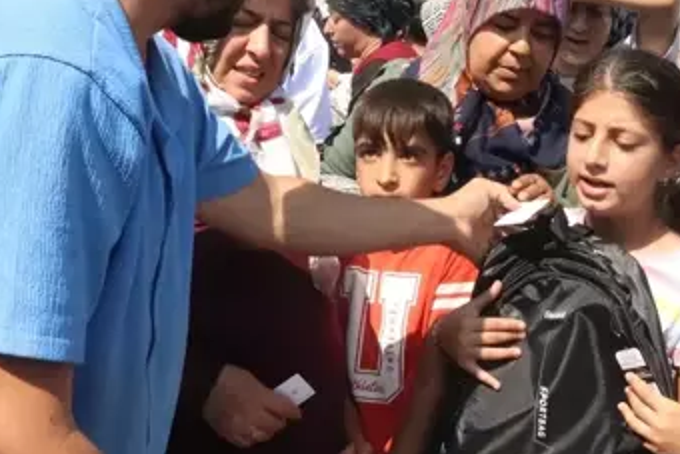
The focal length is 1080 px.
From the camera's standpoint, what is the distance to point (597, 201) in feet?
7.73

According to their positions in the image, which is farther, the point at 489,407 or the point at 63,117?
the point at 489,407

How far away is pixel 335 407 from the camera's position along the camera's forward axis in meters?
2.29

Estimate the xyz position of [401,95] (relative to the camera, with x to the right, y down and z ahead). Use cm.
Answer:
(15, -33, 271)

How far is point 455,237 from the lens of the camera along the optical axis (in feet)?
7.34

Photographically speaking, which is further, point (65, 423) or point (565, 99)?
point (565, 99)

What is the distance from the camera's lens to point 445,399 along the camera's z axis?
2343 millimetres

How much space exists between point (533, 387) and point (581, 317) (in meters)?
0.17

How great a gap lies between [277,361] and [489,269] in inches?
18.9

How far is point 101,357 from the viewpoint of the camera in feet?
4.61

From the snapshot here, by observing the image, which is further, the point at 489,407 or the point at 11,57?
the point at 489,407

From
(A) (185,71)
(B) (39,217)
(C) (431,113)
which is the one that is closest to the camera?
(B) (39,217)

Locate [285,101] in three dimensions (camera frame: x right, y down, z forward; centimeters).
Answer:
(-15, -34, 297)

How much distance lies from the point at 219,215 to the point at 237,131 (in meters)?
0.66

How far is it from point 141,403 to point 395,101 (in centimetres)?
138

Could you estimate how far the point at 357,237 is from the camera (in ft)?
7.19

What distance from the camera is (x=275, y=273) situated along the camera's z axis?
227 cm

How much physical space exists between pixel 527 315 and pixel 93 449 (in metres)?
1.10

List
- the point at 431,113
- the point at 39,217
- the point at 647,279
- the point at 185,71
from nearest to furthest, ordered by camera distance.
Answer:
the point at 39,217 → the point at 185,71 → the point at 647,279 → the point at 431,113

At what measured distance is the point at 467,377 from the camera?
224 centimetres

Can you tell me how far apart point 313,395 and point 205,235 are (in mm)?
401

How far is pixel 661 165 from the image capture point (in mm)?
2390

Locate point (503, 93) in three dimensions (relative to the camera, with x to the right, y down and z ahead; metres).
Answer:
(0.43, -0.35, 2.80)
